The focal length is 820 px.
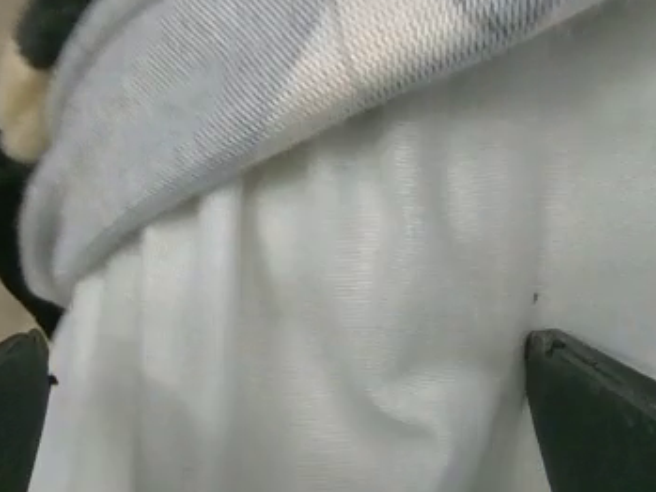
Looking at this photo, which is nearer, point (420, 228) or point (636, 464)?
point (636, 464)

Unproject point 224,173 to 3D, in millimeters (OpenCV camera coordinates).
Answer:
(-19, -13, 145)

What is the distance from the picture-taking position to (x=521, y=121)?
0.475 feet

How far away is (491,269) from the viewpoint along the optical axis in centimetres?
14.5

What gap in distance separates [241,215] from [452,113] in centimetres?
4.2

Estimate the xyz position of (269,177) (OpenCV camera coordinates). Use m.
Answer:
(-0.011, -0.013, 0.149)

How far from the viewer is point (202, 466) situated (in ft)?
0.486

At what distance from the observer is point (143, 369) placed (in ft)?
0.496

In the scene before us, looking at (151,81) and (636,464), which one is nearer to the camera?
(636,464)

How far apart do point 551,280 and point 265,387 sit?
0.055 m

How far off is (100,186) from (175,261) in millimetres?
23

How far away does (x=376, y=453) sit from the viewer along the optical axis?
0.474 ft

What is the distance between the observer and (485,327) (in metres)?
0.145

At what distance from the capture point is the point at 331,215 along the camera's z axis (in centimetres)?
14.6

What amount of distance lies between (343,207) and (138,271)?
0.042m

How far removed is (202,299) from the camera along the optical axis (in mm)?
149

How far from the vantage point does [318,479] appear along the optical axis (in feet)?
0.480

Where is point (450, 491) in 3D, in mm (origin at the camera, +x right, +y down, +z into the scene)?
(21, 42, 142)

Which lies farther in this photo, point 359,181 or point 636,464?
point 359,181

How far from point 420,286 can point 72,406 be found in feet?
0.229

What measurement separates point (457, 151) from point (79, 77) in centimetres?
7.9
